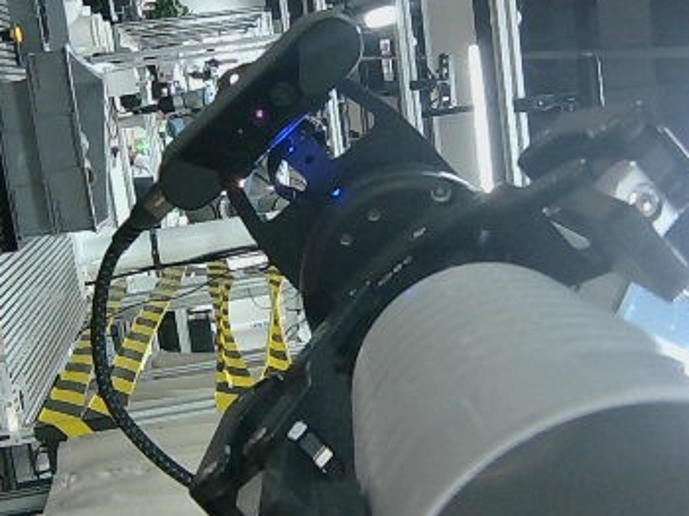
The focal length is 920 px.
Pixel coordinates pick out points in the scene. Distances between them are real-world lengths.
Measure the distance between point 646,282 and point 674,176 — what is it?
3.0 centimetres

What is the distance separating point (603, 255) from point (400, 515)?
130 mm

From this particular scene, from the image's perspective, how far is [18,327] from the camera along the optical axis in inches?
75.77

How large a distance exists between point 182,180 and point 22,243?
1832mm

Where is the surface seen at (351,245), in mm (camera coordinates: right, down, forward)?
(2, -4, 303)

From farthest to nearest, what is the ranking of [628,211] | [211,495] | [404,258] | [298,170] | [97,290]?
[97,290] → [298,170] → [211,495] → [404,258] → [628,211]

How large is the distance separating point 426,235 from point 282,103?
0.079 m

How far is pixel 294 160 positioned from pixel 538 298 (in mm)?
161

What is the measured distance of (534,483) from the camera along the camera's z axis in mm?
209

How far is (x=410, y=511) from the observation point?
0.443ft

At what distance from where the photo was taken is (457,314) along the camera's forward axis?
0.585 ft

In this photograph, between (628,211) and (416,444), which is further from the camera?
(628,211)

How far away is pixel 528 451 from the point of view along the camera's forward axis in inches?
8.08

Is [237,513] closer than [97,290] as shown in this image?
Yes

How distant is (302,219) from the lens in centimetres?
32.7

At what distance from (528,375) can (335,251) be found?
16.3cm

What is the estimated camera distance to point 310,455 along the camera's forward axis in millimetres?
247

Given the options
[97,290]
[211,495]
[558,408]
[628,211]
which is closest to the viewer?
[558,408]

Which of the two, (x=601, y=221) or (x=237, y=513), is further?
(x=237, y=513)

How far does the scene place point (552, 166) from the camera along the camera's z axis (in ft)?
0.808

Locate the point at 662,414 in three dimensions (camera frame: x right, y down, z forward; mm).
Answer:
(63, 31, 188)

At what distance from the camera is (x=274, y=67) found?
1.005ft

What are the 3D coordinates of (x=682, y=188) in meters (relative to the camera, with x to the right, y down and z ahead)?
(0.086, -0.018, 0.239)
